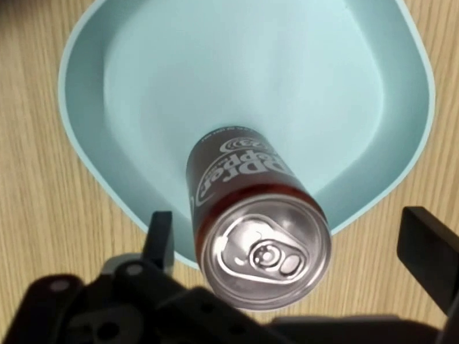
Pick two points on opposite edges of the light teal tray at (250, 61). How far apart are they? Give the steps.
Real span ≈ 20.5 cm
Opposite edges: (62, 121), (432, 121)
Apparent span = 432 − 62 = 370 px
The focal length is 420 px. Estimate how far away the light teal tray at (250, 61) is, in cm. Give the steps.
Depth = focal length × real span / apparent span = 420 × 20.5 / 370 = 23.3 cm
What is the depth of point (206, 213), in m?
0.169
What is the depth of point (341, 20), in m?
0.245
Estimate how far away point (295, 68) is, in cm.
25.2
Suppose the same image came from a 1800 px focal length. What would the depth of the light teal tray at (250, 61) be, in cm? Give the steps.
Depth = focal length × real span / apparent span = 1800 × 20.5 / 370 = 99.7 cm
